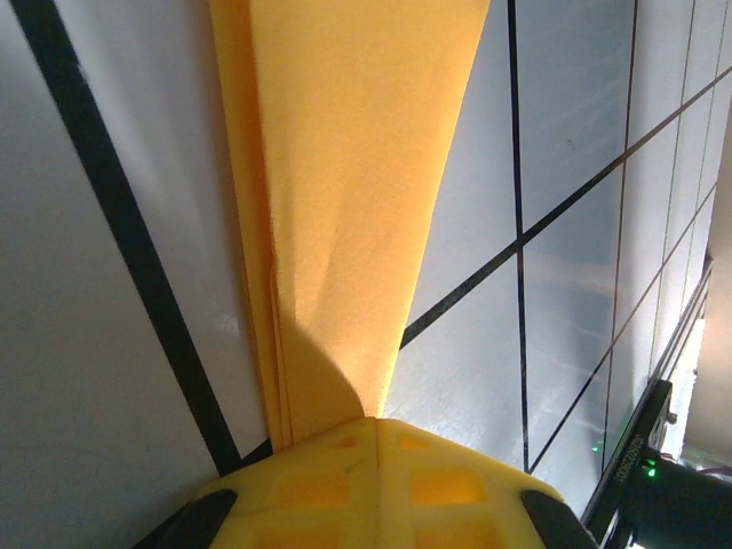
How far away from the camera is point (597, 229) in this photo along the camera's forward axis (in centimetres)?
18.6

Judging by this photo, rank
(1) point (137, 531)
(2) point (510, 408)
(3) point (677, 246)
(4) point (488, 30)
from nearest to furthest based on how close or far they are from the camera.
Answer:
(1) point (137, 531), (4) point (488, 30), (2) point (510, 408), (3) point (677, 246)

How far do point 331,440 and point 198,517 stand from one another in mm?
27

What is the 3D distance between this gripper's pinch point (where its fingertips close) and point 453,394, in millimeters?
36

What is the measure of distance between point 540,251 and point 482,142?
53 mm

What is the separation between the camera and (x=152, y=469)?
0.207ft

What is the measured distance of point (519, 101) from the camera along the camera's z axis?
0.119 m

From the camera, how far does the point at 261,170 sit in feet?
0.214

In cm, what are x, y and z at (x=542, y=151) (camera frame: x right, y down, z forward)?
(5.3, -3.7, 13.4)

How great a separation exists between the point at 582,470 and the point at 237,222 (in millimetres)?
251

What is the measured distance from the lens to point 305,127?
0.069 metres

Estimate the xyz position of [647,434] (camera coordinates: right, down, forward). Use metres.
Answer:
(0.210, 0.116, 0.331)

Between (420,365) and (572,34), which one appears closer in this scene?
(420,365)

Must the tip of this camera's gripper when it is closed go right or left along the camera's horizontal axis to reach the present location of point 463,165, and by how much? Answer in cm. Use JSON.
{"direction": "right", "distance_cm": 2.2}

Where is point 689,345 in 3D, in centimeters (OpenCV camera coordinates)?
(34.6, 7.3, 47.7)

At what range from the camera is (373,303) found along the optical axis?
8.8 cm

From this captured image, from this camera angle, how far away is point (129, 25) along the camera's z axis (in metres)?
0.051

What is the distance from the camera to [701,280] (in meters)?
0.465

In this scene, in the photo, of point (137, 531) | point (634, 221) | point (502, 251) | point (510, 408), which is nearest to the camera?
point (137, 531)

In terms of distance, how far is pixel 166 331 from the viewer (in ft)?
0.199

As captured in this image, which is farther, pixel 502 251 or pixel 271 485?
pixel 502 251

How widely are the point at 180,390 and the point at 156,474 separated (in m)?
0.012

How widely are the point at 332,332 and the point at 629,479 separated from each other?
0.318 metres

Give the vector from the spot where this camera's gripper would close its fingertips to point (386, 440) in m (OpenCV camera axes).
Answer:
(0.002, -0.005, -0.014)

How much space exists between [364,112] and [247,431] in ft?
0.187

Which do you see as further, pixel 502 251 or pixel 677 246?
pixel 677 246

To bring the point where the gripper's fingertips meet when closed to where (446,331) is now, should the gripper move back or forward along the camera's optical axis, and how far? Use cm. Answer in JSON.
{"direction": "forward", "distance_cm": 2.0}
